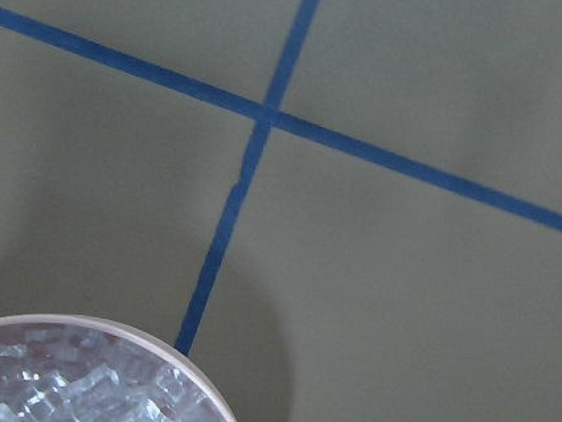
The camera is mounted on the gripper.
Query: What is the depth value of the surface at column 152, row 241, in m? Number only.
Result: 0.362
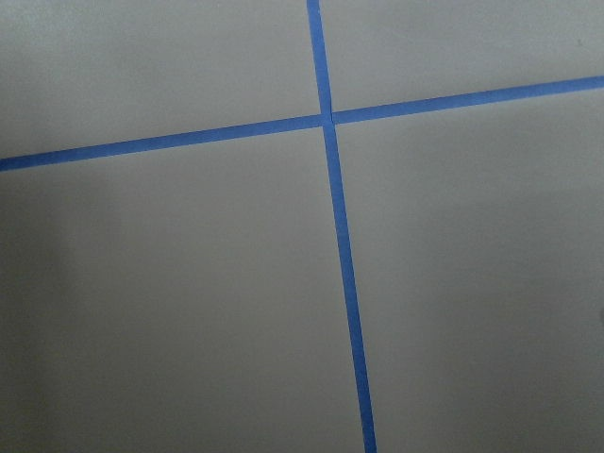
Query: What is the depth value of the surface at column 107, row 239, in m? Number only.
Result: 0.359
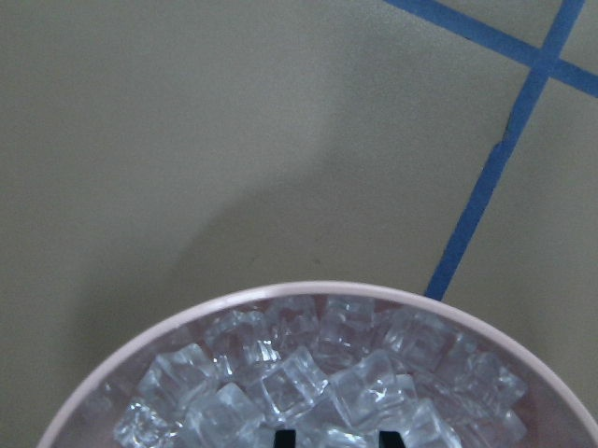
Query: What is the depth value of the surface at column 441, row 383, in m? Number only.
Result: 0.170
